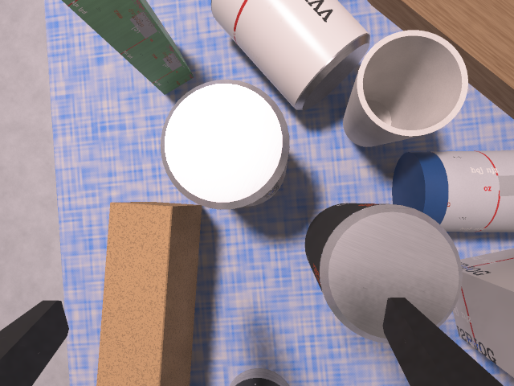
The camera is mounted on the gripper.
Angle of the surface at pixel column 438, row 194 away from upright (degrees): 85 degrees
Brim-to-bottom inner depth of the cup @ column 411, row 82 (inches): 3 inches
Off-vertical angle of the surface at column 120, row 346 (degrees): 90 degrees
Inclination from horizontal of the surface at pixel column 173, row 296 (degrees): 90 degrees
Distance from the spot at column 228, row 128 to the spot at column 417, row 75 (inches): 6 inches
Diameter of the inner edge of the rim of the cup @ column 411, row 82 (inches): 2 inches
